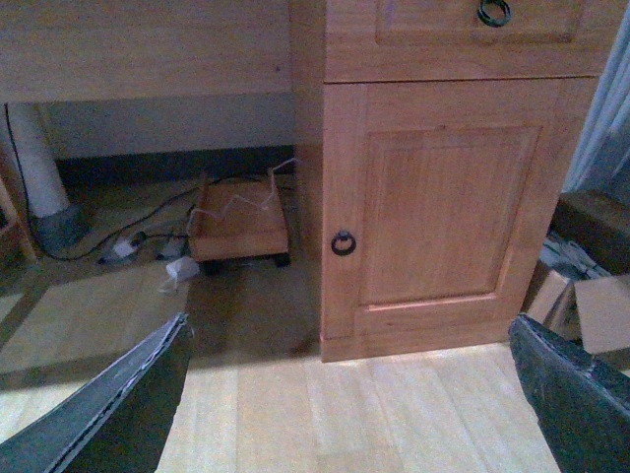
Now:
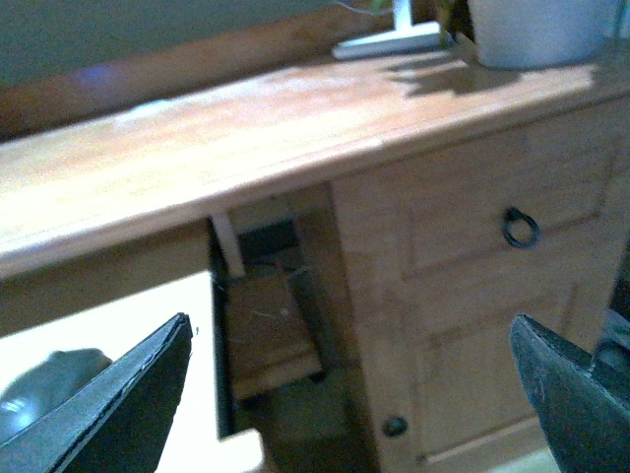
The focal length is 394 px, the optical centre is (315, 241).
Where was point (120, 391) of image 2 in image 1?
on the gripper
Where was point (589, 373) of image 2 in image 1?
on the gripper
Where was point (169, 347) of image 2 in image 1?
on the gripper
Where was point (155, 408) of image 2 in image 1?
on the gripper
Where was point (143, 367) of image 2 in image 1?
on the gripper
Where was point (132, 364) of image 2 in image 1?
on the gripper
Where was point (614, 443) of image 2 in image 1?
on the gripper
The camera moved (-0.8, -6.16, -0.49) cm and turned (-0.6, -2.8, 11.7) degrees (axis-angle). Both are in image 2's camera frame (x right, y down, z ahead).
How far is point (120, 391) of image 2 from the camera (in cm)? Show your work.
Match in image 1: it moves with the camera, so can't triangulate
Depth ≈ 7.2 cm
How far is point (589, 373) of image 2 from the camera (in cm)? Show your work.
Match in image 1: it moves with the camera, so can't triangulate
Depth ≈ 7.6 cm
